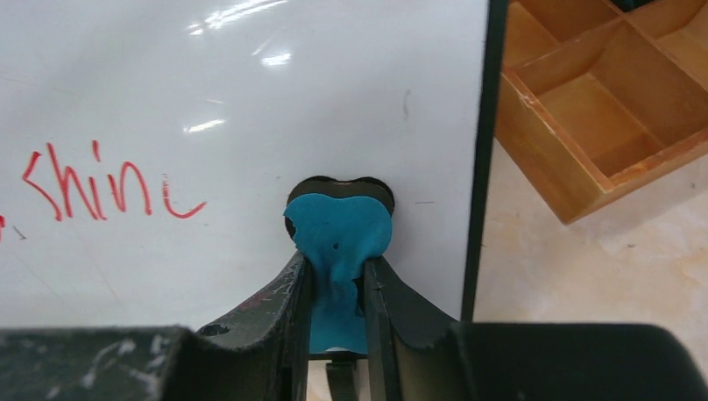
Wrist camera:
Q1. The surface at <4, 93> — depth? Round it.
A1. 12 cm

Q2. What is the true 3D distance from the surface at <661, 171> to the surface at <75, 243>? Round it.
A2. 30 cm

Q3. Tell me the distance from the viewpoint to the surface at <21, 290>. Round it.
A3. 17 cm

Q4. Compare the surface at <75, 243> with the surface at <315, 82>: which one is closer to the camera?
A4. the surface at <315, 82>

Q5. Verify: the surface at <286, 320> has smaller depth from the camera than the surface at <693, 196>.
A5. yes

